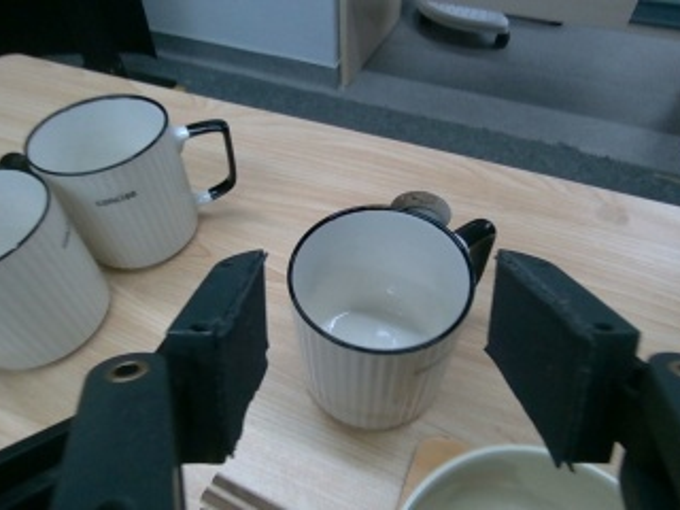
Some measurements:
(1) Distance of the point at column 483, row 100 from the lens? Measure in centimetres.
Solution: 155.9cm.
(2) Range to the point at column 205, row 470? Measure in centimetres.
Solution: 25.0cm.
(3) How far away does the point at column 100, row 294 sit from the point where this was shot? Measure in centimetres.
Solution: 30.2cm.
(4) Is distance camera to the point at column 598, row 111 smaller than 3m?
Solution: Yes.
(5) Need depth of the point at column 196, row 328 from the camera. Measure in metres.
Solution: 0.071m.
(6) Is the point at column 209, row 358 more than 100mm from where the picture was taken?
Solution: No.
